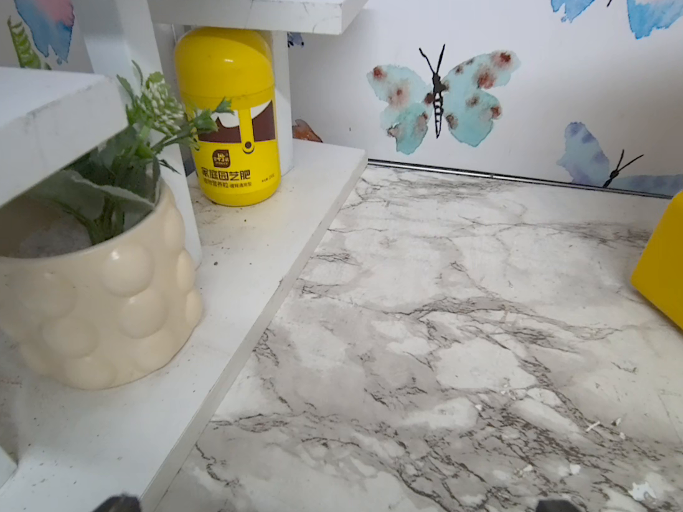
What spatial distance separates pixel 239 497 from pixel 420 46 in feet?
1.374

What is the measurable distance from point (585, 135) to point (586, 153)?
0.059 feet

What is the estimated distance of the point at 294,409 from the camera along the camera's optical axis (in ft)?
0.757

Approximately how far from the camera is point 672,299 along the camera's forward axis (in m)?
0.282

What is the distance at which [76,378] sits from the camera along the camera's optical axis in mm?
214

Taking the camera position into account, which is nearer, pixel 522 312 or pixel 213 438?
pixel 213 438

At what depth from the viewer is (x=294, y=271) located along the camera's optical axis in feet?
1.019

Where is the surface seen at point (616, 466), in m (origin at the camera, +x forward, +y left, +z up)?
(0.208, -0.139, -0.100)

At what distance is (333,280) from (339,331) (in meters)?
0.050

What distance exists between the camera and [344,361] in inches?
10.14

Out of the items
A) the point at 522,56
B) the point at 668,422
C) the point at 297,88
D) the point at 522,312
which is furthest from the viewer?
the point at 297,88

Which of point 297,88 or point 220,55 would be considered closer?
point 220,55

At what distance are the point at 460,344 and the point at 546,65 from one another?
0.307 m

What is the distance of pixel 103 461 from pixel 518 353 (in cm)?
23.9

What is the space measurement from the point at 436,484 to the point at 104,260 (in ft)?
0.610

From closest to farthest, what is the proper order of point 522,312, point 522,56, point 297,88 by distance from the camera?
point 522,312
point 522,56
point 297,88

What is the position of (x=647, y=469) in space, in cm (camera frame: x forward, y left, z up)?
(20.7, -15.4, -10.1)

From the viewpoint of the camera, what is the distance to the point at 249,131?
333 millimetres

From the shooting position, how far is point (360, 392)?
240 mm

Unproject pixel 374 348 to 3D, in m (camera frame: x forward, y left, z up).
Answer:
(0.265, -0.021, -0.056)

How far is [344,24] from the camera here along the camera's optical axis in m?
0.296

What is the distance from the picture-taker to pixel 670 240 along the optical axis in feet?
0.920

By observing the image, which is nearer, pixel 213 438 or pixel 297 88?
pixel 213 438
